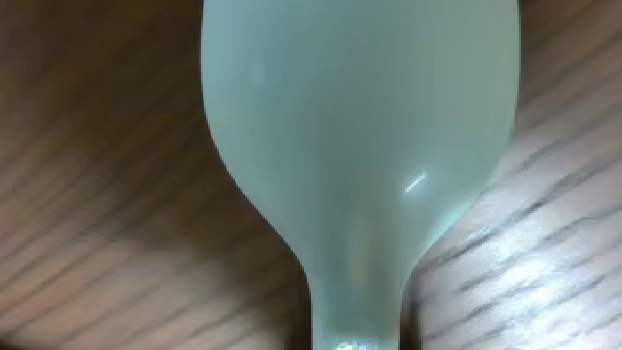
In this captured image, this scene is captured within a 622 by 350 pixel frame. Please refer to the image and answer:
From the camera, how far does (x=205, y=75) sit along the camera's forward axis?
0.07 metres

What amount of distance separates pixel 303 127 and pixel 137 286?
39 millimetres

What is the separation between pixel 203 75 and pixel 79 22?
1.5cm

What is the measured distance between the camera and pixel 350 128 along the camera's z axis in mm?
66

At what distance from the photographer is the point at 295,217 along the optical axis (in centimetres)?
7.2

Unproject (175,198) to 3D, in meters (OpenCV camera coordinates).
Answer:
(-0.018, 0.003, 0.079)

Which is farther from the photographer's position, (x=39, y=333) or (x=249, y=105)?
(x=39, y=333)

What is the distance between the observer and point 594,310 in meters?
0.08

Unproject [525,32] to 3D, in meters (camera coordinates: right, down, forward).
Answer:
(0.024, -0.016, 0.063)

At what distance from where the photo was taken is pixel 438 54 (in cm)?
6.3

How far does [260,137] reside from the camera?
6.8cm

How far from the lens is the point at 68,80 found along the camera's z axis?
0.238 feet

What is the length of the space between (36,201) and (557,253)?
0.07 metres

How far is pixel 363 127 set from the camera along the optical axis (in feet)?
0.22

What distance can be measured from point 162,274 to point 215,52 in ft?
0.12

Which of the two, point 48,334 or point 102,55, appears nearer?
point 102,55

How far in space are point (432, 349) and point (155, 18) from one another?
61mm

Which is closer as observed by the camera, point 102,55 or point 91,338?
point 102,55

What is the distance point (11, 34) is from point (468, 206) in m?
0.06

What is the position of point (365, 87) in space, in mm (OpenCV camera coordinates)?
(6, -10, 64)

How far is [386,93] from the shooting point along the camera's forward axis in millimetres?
64
